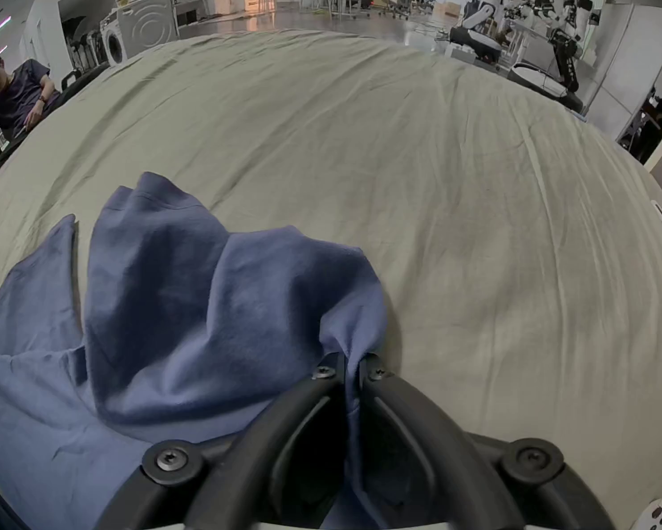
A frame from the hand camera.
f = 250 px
Pixel 575,254 is less than 9.6 cm from camera, true? Answer: no
camera to pixel 423,391 distance pls
Report lengths in cm. Answer: roughly 11.0 cm
Pixel 423,391 and pixel 372,77: distance? Report lengths in cm. Answer: roughly 36.5 cm
is pixel 372,77 closer than 10 cm to the camera Answer: no
